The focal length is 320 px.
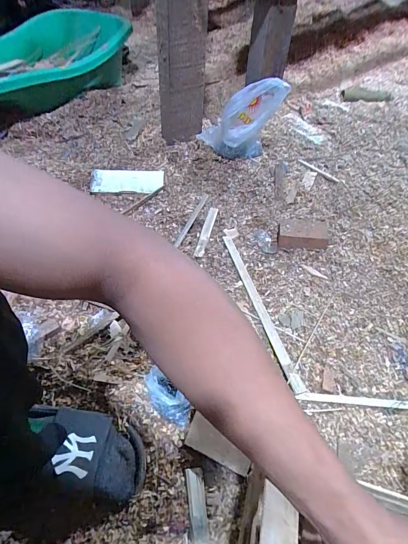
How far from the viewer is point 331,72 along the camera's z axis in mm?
1219

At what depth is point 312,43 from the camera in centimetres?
119.4

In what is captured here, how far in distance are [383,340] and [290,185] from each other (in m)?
0.472

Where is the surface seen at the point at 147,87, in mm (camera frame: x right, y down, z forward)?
(-214, -702, 1201)

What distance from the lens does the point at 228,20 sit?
1108mm

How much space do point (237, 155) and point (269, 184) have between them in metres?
0.126

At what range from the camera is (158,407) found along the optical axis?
1.620 feet

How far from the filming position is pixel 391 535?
0.198m

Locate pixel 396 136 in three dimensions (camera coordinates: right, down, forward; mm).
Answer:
(642, -452, 1055)

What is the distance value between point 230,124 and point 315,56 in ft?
2.105

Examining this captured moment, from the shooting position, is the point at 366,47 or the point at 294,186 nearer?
the point at 294,186

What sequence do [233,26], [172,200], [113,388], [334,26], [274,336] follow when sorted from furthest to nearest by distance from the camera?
[334,26]
[233,26]
[172,200]
[274,336]
[113,388]

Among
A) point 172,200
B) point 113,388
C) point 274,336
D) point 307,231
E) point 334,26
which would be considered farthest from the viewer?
point 334,26

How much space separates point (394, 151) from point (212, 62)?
0.724 metres

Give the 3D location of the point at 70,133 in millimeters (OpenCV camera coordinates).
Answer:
(-437, -450, 1029)

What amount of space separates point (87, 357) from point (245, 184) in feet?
1.984

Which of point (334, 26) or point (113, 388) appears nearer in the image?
point (113, 388)

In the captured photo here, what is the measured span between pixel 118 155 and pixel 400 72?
1.216 metres

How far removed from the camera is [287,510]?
0.244 metres

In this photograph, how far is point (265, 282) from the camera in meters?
0.697

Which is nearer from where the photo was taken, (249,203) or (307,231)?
(307,231)

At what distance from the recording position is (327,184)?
2.929 feet

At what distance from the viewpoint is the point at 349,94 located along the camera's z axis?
47.41 inches
